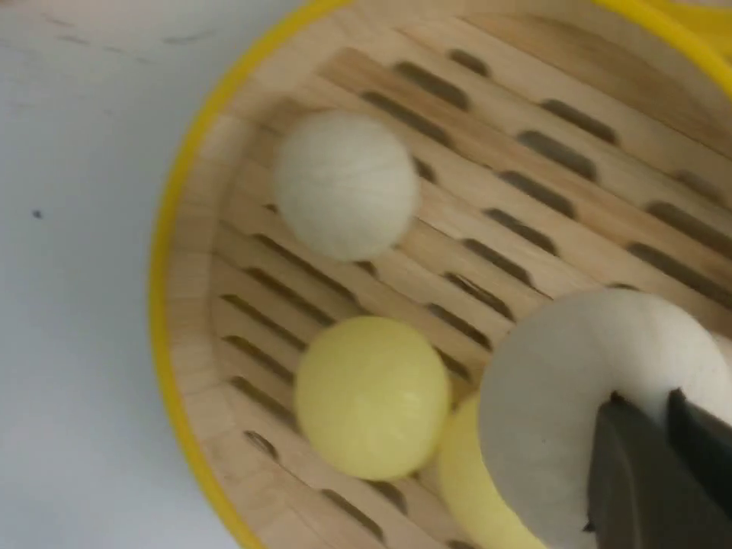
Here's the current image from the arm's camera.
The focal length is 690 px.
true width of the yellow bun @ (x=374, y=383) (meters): 0.054
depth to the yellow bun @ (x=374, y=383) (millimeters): 229
